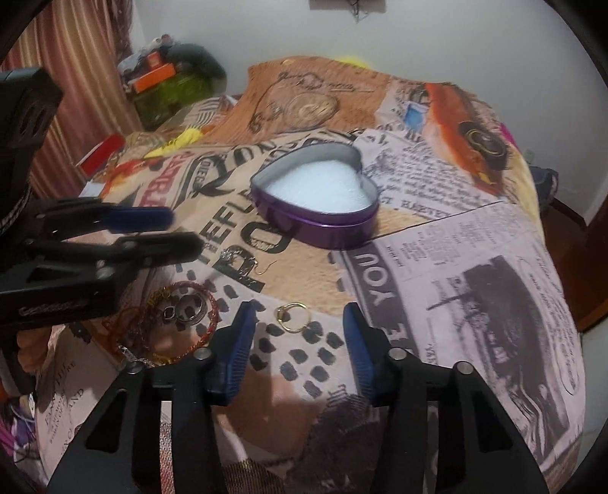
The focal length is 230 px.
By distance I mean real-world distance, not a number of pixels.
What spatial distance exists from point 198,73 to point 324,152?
5.332 feet

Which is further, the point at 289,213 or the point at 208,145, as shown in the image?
the point at 208,145

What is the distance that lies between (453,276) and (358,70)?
2.311 feet

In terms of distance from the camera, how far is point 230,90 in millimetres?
1364

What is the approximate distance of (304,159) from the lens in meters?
0.204

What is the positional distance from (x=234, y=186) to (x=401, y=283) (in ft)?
0.565

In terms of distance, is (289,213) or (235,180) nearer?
(289,213)

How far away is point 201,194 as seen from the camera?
214 mm

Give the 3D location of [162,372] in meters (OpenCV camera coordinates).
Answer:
(-0.049, 0.044, 0.067)

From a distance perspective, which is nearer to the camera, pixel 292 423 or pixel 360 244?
pixel 292 423

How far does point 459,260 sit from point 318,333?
0.116 m

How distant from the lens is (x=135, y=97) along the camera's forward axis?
106.4 cm

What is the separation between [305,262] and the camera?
16.3cm

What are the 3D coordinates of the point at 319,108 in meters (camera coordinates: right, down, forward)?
(0.052, -0.314, 0.451)

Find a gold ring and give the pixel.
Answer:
(292, 317)

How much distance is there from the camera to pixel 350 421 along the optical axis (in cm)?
9.0

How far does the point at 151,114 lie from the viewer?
1.204 m

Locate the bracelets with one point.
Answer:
(179, 319)

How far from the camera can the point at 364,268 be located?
5.95 inches
